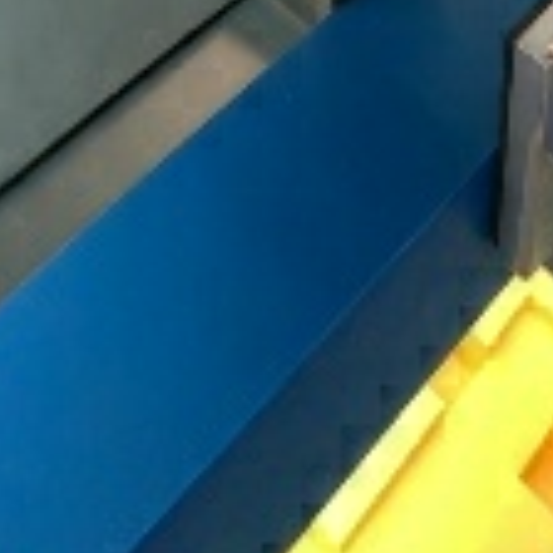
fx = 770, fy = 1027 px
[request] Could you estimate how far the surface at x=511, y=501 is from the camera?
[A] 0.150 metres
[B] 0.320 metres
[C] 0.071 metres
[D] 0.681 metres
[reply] B
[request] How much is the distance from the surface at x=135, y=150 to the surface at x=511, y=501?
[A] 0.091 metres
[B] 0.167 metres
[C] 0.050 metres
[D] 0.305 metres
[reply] D
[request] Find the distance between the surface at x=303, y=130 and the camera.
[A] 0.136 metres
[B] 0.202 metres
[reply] A
